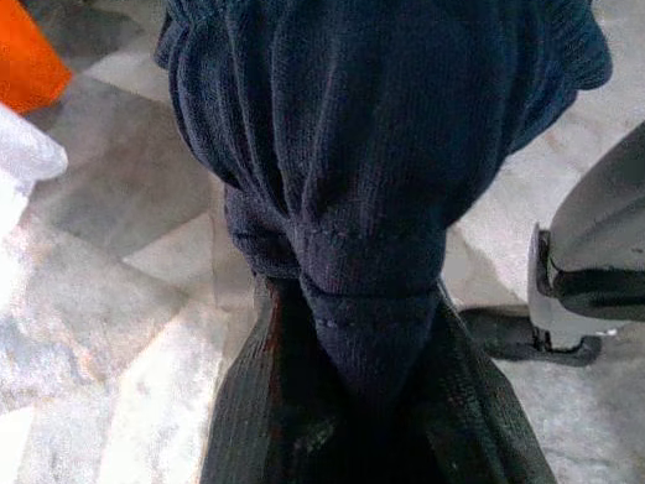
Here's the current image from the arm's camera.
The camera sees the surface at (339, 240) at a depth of 6.0 cm.
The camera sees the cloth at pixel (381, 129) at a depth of 5.8 cm.
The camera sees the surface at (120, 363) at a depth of 76.6 cm.
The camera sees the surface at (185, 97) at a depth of 7.7 cm.
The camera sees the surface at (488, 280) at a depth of 75.1 cm.
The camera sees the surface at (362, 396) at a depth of 6.2 cm.
